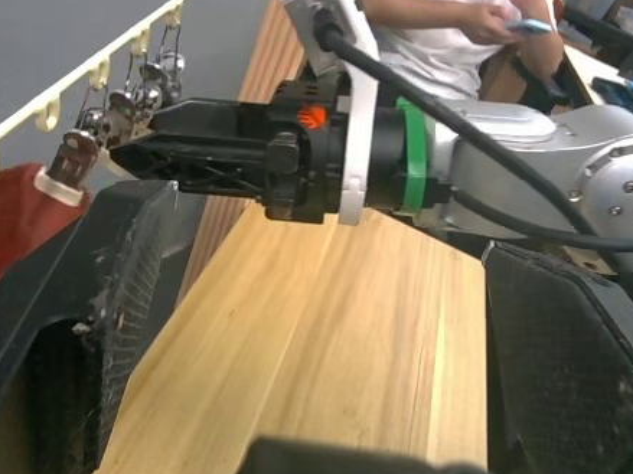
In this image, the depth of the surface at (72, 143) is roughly 0.222 m.
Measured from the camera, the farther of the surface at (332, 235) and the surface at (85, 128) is the surface at (332, 235).
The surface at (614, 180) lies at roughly 0.248 m from the camera.
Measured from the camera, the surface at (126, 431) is 0.417 m away.
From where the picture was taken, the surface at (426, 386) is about 0.518 m away.
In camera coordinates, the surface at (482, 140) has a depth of 0.229 m.
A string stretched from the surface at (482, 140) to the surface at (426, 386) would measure 0.338 m.
